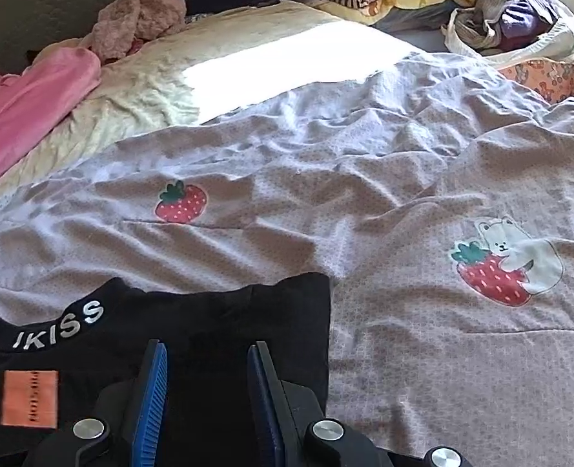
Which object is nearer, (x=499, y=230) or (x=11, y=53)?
(x=499, y=230)

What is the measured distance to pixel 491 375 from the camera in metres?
0.209

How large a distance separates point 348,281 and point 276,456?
22.2 cm

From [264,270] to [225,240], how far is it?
0.057 meters

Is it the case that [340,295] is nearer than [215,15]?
Yes

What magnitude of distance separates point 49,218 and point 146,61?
873 millimetres

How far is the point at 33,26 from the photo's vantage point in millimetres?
1427

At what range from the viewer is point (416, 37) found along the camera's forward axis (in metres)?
1.393

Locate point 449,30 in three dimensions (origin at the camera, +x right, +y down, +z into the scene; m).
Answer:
(0.643, -0.747, 1.262)

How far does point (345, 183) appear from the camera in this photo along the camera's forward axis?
1.192 ft

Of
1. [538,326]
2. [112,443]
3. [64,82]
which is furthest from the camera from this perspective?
[64,82]

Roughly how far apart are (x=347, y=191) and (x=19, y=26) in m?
1.928

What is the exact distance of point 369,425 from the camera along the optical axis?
205mm

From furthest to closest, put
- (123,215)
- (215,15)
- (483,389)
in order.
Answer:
(215,15), (123,215), (483,389)

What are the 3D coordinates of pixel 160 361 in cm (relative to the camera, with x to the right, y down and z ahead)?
(-3.4, 3.5, 10.1)

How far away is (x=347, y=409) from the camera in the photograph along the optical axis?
0.218 m

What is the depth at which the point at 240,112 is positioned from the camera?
1.799 ft

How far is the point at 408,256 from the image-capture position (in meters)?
0.293

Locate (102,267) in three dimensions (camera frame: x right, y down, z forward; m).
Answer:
(-0.175, 0.032, 0.349)

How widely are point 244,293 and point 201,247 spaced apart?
7.8 cm

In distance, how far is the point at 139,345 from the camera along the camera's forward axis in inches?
10.49

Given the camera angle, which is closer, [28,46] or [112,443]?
[112,443]

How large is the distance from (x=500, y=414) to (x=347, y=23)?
0.926 m
